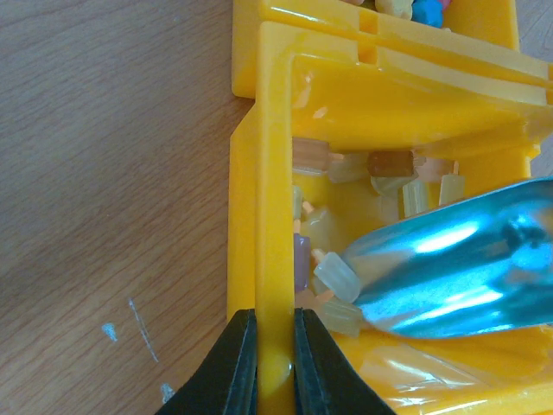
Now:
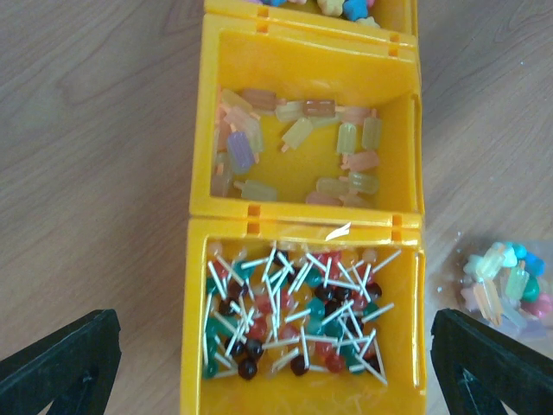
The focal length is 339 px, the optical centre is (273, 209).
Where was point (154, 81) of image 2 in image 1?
[49, 41]
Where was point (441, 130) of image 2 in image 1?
hidden
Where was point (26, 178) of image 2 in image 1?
out of view
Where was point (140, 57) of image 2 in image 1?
out of view
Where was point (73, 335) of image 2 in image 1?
on the gripper
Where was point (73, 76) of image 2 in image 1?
out of view
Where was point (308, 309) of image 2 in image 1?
out of view
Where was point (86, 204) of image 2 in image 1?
out of view
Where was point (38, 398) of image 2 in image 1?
on the gripper
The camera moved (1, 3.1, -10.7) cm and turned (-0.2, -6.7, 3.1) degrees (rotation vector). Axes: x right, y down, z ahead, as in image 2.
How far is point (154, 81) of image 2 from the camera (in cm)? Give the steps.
Same point in image 1: (49, 41)
Lens distortion: small
Without the rotation = (49, 41) rotated by (0.2, 6.7, -3.1) degrees = (94, 61)
Disparity in x = 94 - 154 = -60 px
Pixels from centre = 94 - 273 = -179 px
Depth = (focal length × move right - pixels from centre × move ahead) / disparity = (339 × 1 - (-179) × (-10.7)) / (-60) = (339 - 1915.3) / (-60) = -1576.3 / (-60) = 26.3 cm
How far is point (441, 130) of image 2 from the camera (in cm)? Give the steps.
Same point in image 1: hidden, so can't triangulate
Estimated depth ≈ 31.9 cm
